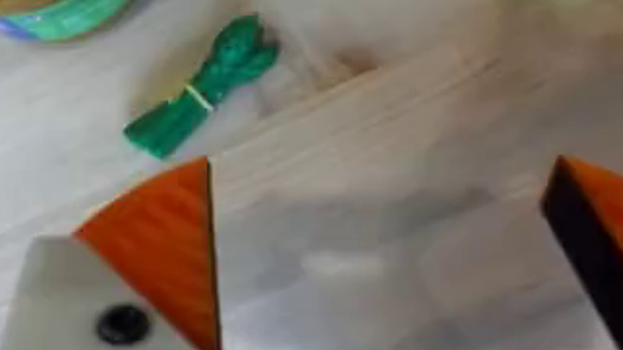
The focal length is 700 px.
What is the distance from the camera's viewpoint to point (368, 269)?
15.22 inches

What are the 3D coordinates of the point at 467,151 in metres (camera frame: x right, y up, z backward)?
(0.082, 0.013, -0.392)

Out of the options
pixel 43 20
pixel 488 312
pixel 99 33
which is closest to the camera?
pixel 43 20

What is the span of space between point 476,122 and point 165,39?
0.183m

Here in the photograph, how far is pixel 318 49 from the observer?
404 millimetres

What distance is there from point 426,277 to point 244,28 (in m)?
0.164

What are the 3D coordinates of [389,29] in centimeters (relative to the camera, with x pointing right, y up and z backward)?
(4.3, 8.2, -40.4)

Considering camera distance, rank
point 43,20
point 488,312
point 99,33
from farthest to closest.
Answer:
point 99,33 → point 488,312 → point 43,20

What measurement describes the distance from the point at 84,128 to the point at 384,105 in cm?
17.5

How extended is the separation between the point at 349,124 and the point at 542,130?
0.330ft

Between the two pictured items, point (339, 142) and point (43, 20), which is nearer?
point (43, 20)

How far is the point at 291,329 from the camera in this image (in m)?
0.385

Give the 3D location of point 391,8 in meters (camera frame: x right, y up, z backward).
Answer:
(0.044, 0.094, -0.405)

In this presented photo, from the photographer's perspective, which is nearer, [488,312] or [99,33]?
[488,312]

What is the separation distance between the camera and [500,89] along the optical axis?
1.298ft

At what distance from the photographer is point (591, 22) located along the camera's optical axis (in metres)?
0.399

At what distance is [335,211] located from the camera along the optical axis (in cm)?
39.1

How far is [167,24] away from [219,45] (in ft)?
0.165

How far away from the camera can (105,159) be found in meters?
0.402

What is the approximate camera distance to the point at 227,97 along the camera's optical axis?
40.3 centimetres

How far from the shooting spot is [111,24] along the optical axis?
413 millimetres

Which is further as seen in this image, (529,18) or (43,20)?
(529,18)

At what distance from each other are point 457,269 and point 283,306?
9.4cm
